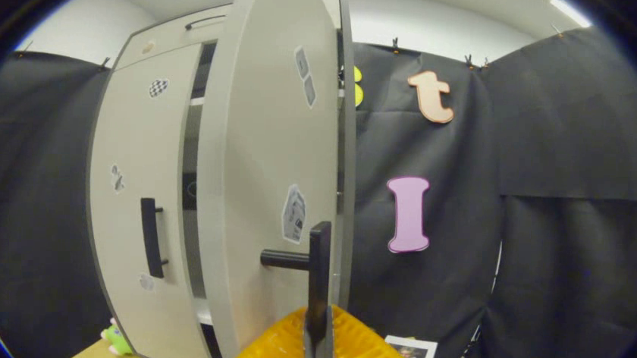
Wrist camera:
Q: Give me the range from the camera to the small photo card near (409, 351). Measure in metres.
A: around 0.497 m
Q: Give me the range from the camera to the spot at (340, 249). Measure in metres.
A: around 0.329 m
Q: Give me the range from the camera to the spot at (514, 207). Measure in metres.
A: around 0.760 m
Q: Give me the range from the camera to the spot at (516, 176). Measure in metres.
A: around 0.751 m
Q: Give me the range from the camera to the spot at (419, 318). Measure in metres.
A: around 0.820 m
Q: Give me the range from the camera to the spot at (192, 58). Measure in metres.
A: around 0.363 m
